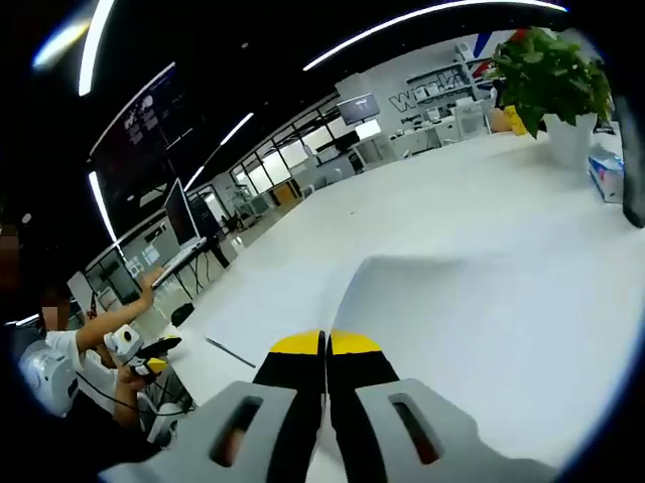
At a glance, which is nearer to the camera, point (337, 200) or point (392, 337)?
point (392, 337)

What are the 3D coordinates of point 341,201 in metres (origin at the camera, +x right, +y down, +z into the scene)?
(0.070, -0.144, 0.824)

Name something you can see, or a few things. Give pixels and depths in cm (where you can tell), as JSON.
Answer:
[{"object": "sheet", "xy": [474, 332], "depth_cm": 15.0}, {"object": "leafy plant", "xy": [549, 75]}]

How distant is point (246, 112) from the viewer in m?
3.643

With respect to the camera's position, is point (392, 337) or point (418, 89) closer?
point (392, 337)

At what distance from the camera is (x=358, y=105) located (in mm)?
2597

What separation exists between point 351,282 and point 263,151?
18.602 ft

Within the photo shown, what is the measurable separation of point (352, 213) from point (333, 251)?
204mm

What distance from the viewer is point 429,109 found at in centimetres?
370.8

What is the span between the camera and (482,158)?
0.500m

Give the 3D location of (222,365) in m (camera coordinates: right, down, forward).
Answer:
(-0.166, 0.209, 0.273)

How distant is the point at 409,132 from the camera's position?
235.9 cm

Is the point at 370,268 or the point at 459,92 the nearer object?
the point at 370,268

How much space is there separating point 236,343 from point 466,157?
83.2 centimetres

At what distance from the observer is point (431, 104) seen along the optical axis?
3.622m

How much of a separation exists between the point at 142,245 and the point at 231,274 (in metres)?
6.316

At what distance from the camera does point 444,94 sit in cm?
329.9

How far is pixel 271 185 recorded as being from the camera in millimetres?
5524
